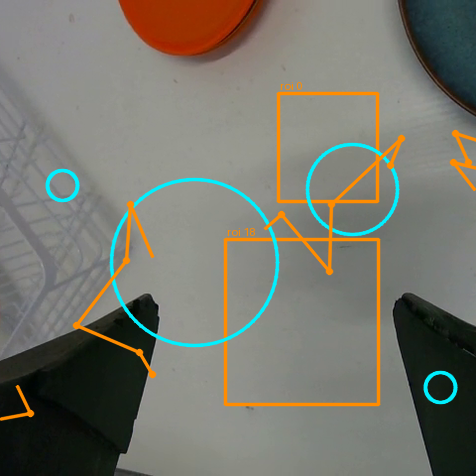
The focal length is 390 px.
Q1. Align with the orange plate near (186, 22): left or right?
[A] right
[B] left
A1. [B]

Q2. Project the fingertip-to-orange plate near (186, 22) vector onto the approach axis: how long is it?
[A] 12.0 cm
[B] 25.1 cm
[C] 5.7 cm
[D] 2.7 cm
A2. [B]

